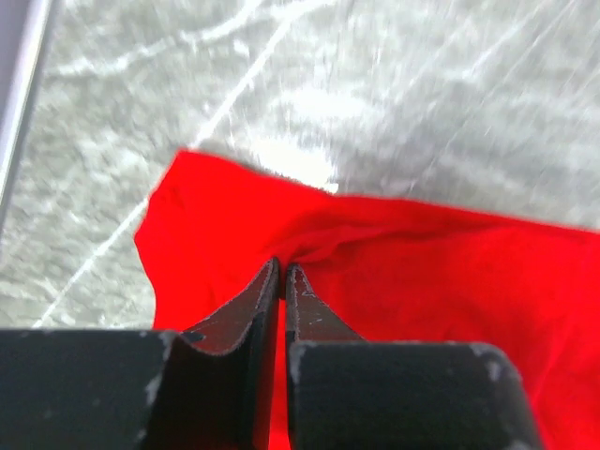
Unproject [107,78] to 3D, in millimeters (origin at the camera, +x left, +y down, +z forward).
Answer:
(104, -81, 197)

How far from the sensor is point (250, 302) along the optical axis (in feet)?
0.33

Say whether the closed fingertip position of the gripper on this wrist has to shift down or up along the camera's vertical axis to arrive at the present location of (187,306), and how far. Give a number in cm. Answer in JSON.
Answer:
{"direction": "down", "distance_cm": 2.5}

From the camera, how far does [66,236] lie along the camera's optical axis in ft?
0.70

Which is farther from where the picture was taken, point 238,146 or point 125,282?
point 125,282

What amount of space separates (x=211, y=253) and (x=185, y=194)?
0.03m

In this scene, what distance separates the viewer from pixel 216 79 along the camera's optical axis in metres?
0.19

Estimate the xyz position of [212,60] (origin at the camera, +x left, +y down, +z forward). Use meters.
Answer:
(0.044, -0.086, 0.188)

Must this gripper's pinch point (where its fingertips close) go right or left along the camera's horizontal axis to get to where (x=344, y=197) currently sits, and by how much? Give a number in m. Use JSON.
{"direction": "right", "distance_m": 0.028}

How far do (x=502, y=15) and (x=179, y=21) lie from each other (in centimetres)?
15.7

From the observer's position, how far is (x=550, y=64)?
0.17 meters

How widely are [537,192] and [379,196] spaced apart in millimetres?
75

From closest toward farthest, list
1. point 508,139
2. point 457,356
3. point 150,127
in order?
point 457,356 → point 508,139 → point 150,127

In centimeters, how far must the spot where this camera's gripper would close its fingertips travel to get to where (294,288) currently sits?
3.7

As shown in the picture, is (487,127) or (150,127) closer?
(487,127)

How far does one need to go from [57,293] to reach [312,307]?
0.640 feet

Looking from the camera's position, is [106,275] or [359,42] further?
[106,275]

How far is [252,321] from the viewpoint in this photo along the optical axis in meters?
0.09

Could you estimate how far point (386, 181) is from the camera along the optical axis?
183 mm

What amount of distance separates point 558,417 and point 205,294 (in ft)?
0.61

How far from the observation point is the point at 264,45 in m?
0.18

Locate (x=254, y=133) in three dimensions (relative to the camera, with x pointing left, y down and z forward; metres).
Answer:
(0.023, -0.048, 0.190)

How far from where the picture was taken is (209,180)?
182 mm

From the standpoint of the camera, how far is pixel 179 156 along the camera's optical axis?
0.19 m

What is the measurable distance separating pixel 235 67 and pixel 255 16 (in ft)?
0.09

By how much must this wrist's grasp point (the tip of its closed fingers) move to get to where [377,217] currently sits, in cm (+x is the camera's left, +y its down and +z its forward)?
(-4.4, -2.2, 2.9)

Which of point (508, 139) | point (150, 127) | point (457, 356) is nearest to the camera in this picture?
point (457, 356)
